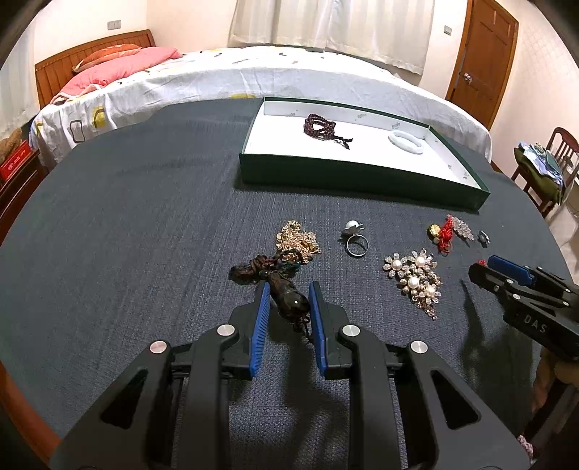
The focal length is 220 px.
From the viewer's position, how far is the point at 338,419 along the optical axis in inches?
3.73

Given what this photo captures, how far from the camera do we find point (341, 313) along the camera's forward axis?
0.09m

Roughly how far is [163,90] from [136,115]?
123 millimetres

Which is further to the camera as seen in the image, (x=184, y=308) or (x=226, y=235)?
(x=226, y=235)

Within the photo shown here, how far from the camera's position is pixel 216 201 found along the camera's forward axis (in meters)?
0.20

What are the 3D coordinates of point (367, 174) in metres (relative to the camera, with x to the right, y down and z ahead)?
(0.076, -0.058, 0.204)

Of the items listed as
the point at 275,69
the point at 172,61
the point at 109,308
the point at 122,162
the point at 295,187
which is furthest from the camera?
the point at 172,61

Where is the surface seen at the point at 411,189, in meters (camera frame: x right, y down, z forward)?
(0.135, -0.049, 0.217)

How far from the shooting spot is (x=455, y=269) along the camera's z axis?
6.66 inches

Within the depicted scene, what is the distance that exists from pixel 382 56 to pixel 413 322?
2.00m

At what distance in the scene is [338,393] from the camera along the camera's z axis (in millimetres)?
106

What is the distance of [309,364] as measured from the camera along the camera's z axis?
11.8 centimetres

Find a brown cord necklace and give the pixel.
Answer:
[253,267]

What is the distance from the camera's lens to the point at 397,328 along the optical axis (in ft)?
0.44

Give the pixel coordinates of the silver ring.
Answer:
[356,240]

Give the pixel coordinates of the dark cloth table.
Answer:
(127, 225)

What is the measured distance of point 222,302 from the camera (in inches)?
5.47

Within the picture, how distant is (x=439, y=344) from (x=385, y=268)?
0.255ft

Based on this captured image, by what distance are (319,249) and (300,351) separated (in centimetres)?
8.0

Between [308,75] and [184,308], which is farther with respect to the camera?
[308,75]
